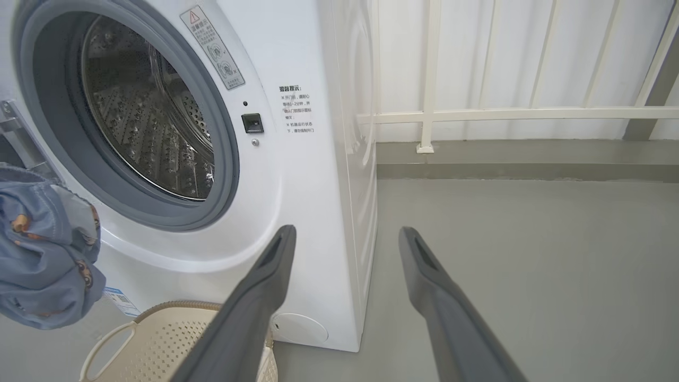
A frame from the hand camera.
[INFO] foreground pick, the surface at (473, 65) vs the surface at (183, 111): The surface at (183, 111).
[INFO] the surface at (461, 98) vs the surface at (185, 149) closest: The surface at (185, 149).
[INFO] measured depth of the surface at (512, 46): 82.3 cm.
[INFO] the surface at (183, 63) depth (from camera): 26.3 cm.
[INFO] the surface at (395, 152) distance from lens: 104.6 cm.
